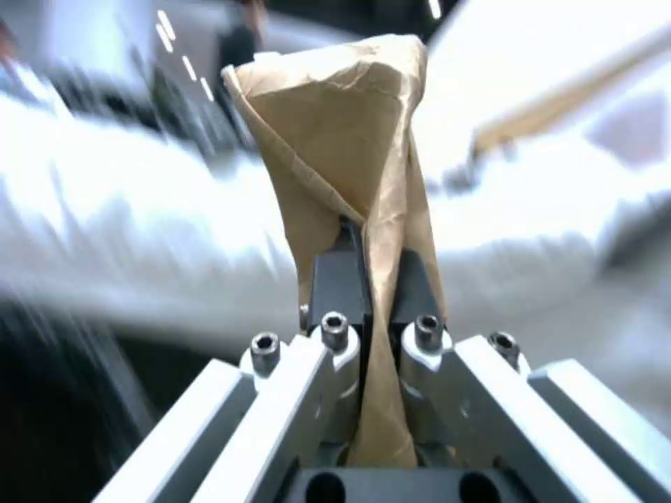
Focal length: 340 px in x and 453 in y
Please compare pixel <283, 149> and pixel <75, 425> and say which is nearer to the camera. Pixel <283, 149>.
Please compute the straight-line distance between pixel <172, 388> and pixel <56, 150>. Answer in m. About 0.326 m.
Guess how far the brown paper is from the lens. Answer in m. About 0.129 m.
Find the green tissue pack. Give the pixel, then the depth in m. Not in this picture.
